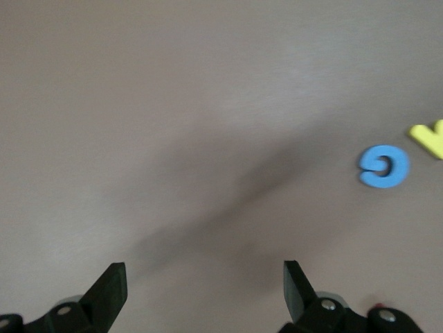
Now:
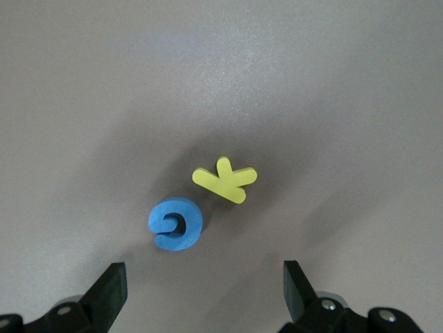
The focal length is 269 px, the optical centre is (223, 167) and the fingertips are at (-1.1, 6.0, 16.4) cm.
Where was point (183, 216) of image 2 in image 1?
[394, 160]
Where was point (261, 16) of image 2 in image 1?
out of view
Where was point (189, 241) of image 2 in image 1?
[392, 181]
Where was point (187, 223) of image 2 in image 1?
[394, 167]
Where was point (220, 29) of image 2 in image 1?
out of view
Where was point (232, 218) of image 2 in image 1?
[432, 172]
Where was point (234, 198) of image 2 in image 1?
out of view
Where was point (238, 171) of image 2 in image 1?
out of view
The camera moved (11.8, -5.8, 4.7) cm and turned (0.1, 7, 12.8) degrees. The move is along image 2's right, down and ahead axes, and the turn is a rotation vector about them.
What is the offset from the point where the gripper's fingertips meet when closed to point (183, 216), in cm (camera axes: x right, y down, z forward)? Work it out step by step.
Match in image 1: (394, 160)
Lens distortion: small
Without the rotation = (394, 160) rotated by (-0.1, -7, -12.8) degrees = (346, 129)
Shift in x = 346 - 183 = 163 px
Pixels from centre = 346 - 223 = 123 px
Depth = (focal length * move right - pixels from centre * move ahead) / shift = (269 * 11.8 - 123 * 4.7) / 163 = (3174.2 - 578.1) / 163 = 2596.1 / 163 = 15.9 cm
Right of the camera = (x - centre x) * depth / focal length = (183 - 223) * 15.9 / 269 = -2.4 cm
Down from the camera = (y - centre y) * depth / focal length = (216 - 167) * 15.9 / 269 = 2.9 cm
Offset = (right, down, depth) - fingertips = (-2.4, 2.9, 15.9) - (-1.1, 6.0, 16.4) = (-1.3, -3.1, -0.5) cm
Between the fingers? no
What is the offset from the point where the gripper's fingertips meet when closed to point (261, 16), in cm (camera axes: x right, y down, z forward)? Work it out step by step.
Match in image 1: out of view, so can't triangulate
Estimated depth ~ 14.5 cm
Right of the camera = (x - centre x) * depth / focal length = (261 - 223) * 14.5 / 269 = 2.0 cm
Down from the camera = (y - centre y) * depth / focal length = (16 - 167) * 14.5 / 269 = -8.1 cm
Offset = (right, down, depth) - fingertips = (2.0, -8.1, 14.5) - (-1.1, 6.0, 16.4) = (3.1, -14.1, -1.9) cm
Between the fingers? no
